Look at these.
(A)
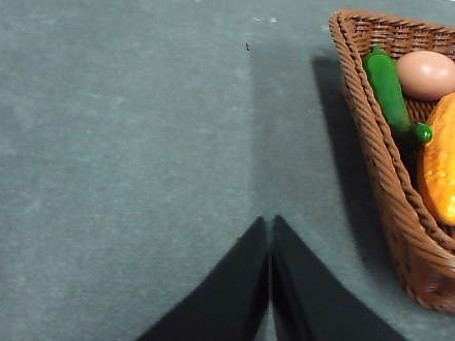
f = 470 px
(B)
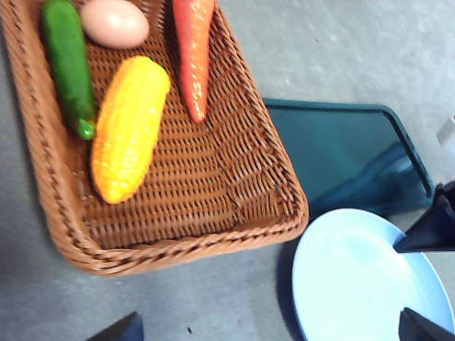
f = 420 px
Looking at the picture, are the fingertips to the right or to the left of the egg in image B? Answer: right
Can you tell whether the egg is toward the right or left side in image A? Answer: right
